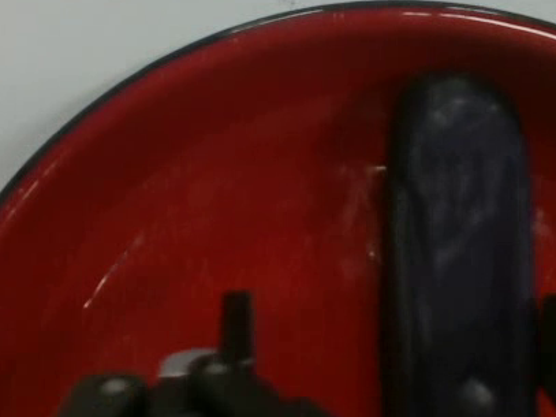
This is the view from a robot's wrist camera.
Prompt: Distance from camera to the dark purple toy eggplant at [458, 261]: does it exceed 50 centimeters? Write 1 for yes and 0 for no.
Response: 0

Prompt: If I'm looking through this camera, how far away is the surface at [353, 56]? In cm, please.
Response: Close to 24.6 centimeters.

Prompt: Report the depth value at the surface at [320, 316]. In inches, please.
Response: The depth is 9.8 inches.

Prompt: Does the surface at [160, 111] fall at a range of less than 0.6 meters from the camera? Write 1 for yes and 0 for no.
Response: 1

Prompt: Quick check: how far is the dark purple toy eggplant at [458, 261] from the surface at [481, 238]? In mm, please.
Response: Just about 9 millimeters.

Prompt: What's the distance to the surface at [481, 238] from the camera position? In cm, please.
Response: 21.6 centimeters or so.

